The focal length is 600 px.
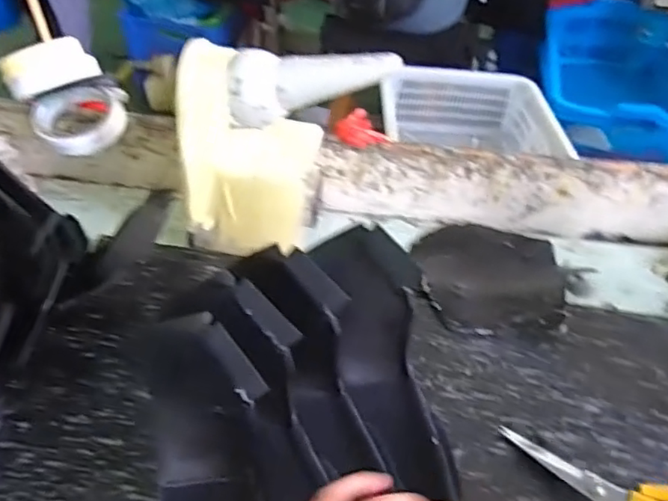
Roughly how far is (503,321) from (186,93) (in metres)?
0.35

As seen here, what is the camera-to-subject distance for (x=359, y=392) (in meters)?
0.43

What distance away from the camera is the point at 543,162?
2.078 feet

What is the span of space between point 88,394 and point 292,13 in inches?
87.32

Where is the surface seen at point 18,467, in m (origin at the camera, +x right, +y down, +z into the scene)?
(-0.239, 0.164, 0.451)

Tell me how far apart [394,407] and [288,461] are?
8.5 cm

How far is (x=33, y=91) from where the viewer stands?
658mm

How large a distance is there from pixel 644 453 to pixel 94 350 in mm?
468

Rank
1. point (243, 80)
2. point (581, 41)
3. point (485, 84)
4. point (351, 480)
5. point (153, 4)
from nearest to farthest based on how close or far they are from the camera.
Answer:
point (351, 480)
point (243, 80)
point (485, 84)
point (581, 41)
point (153, 4)

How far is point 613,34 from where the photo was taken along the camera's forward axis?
1.94m

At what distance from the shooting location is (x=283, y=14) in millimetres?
2344

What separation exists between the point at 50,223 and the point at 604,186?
1.837 ft

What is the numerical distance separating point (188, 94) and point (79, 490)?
1.094 ft

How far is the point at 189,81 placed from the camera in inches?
20.78

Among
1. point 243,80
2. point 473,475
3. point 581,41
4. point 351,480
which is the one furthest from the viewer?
point 581,41

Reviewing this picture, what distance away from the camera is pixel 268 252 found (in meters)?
0.39

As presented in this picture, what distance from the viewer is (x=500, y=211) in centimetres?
68.5

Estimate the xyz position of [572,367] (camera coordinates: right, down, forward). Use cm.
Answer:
(21.0, 10.3, 52.4)

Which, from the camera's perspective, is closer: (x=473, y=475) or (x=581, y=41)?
(x=473, y=475)

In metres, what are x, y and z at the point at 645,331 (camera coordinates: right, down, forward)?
(0.291, 0.076, 0.555)

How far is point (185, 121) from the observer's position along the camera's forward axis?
21.20 inches

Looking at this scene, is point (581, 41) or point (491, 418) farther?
point (581, 41)

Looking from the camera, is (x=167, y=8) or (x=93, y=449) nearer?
(x=93, y=449)
